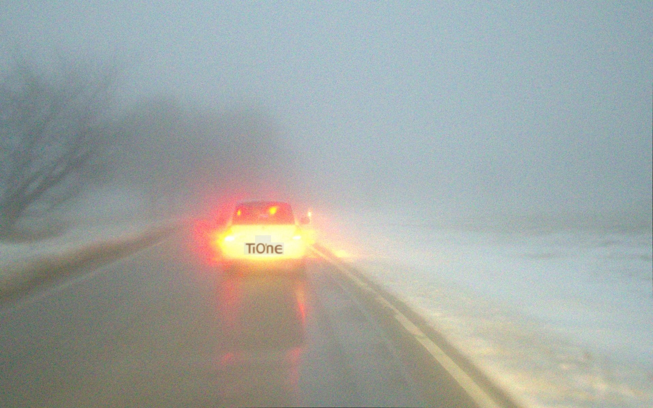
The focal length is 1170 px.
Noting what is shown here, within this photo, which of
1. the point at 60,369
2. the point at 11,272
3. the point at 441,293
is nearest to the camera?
the point at 60,369

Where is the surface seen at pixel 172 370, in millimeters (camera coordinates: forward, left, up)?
(10024, 1309, -1457)

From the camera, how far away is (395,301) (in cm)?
1615

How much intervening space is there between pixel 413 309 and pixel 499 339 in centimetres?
330

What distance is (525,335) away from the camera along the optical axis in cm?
1278

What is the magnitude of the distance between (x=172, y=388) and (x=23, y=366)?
2.15m

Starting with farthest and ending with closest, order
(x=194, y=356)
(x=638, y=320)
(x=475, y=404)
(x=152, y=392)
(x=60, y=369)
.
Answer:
(x=638, y=320), (x=194, y=356), (x=60, y=369), (x=152, y=392), (x=475, y=404)

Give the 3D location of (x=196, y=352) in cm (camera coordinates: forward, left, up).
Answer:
(1091, 120, -142)

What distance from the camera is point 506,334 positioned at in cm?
1272

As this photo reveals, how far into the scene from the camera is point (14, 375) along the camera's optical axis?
9.74m

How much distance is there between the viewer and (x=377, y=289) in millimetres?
18100

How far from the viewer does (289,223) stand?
2088 centimetres

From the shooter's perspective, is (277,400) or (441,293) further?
(441,293)

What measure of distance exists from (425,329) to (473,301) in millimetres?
4108

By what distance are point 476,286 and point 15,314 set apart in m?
8.39

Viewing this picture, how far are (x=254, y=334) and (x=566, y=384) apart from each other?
14.1 ft

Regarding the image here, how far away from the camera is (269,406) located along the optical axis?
824 centimetres

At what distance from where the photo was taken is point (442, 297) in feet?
54.5

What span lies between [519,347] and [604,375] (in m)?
1.78

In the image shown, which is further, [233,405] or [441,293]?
[441,293]

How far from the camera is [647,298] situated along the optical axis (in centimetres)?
1924

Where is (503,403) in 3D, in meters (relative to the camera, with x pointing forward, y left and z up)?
(8.25, -1.26, -1.43)

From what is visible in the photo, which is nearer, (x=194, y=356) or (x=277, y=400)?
(x=277, y=400)
